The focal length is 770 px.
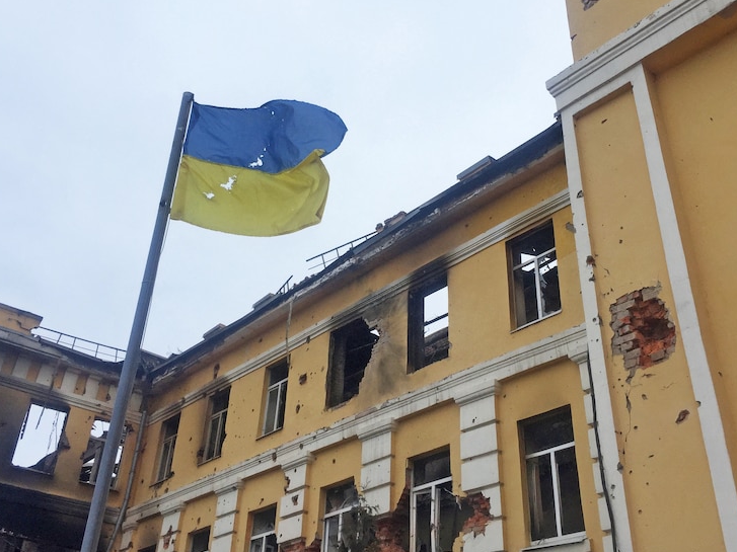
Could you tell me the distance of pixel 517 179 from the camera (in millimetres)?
10919

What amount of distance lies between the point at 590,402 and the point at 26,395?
41.8 feet

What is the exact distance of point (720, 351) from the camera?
7.17m

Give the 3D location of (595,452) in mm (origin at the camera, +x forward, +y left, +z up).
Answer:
(8285, -2440, -1896)

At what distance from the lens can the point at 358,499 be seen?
1106 centimetres

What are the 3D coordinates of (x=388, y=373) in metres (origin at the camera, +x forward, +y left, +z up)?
(11.74, -0.31, -1.49)

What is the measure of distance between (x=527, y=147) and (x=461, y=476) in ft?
14.9

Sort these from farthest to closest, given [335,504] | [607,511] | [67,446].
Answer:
[67,446] → [335,504] → [607,511]

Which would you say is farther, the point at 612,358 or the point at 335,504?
the point at 335,504

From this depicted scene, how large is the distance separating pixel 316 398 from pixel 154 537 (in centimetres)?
524

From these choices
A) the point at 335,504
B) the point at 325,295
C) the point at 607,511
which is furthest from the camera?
the point at 325,295

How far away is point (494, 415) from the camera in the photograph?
970cm

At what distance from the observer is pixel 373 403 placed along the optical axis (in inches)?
461

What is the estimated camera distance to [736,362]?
23.0ft

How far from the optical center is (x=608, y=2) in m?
9.77

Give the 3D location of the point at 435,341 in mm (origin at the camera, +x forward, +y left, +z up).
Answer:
(13809, -1202, -1185)

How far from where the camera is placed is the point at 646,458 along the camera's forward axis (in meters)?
7.03

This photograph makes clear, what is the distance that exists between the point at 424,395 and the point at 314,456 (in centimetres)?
263

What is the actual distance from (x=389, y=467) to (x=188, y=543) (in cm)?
571

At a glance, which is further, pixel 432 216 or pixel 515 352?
pixel 432 216

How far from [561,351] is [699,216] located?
232 centimetres

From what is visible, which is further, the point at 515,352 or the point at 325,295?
the point at 325,295

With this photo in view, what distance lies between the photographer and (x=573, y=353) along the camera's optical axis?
9066 mm
